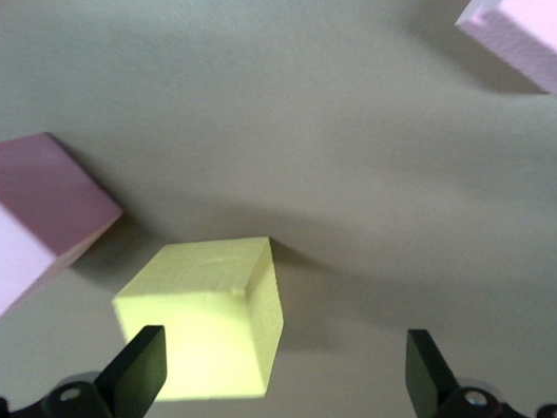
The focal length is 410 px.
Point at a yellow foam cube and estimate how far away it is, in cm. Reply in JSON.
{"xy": [211, 291], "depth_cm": 18.4}
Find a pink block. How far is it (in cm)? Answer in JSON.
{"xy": [40, 211], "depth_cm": 19.4}
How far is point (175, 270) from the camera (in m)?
0.209
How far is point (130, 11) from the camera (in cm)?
20.5
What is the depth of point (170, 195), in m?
0.235
